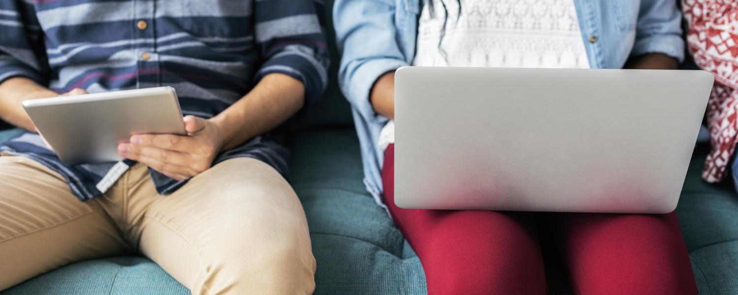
What is the distance between the silver laptop at <545, 138> and the white tablet at <104, 121>, measured point to point? Reply in plain English.
Answer:
The distance of the silver laptop at <545, 138> from the white tablet at <104, 121> is about 56.4 cm.
What is the distance between the point at <372, 228> and the point at <132, 216>, measured point to point? Reply in plain English.
Answer:
Measured in 3D, the distance from the point at <372, 228> to the point at <132, 216> is 35.6 cm.
Looking at this photo, what's the depth of the silver laptop at <545, 138>? Reply in plain English.
Answer:
Along the camera's viewing axis, the silver laptop at <545, 138> is 85.2 cm out.
What's the range from the camera to the white tablet at <104, 121>? Reply in plain English.
Answer:
Seen from the camera, the white tablet at <104, 121> lies at a depth of 98.3 cm.
camera to the point at <109, 229> distance pls
Reply in plain English.
Answer:
From the lens, the point at <109, 229> is about 110.7 cm away.
Range to the point at <372, 228>? Reply in plain English.
Answer:
The point at <372, 228> has a depth from the camera of 114.4 cm.
the depth at the point at <522, 38>? Reply in plain English.
Answer:
The distance between the lens and the point at <522, 38> is 112.8 cm.
Depth estimate for the point at <132, 216>, please. Reply in plain English.
Answer:
The range from the camera to the point at <132, 216> is 109.9 cm.
